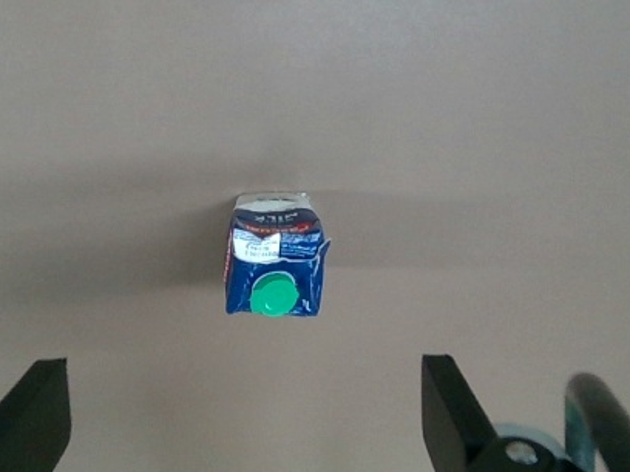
(1) would 61 cm of forward travel leave the gripper short of the milk @ (277, 273)
True or false?
Solution: false
(2) Is the milk @ (277, 273) within 4 cm of the gripper's line of approach? True or false?
Solution: false
